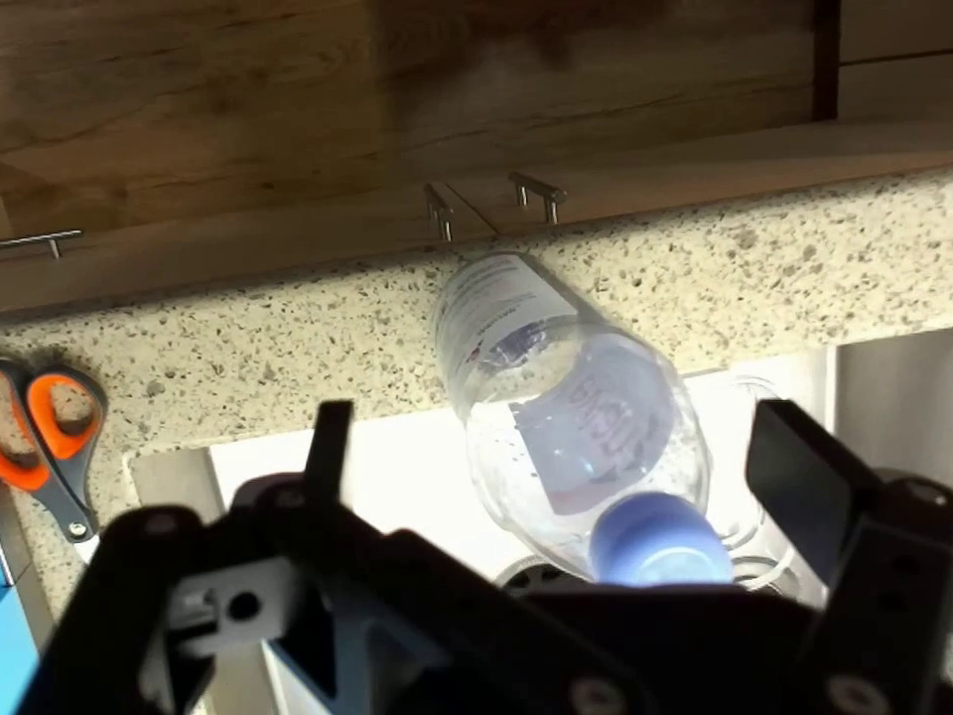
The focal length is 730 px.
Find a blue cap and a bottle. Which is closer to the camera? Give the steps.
Blue cap: at (657, 547), depth ≈ 17.2 cm
Bottle: at (573, 408), depth ≈ 23.7 cm
Comparison: 17.2 < 23.7
Closer: blue cap
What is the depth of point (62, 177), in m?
1.212
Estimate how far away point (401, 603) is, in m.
0.086
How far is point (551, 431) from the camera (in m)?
0.237
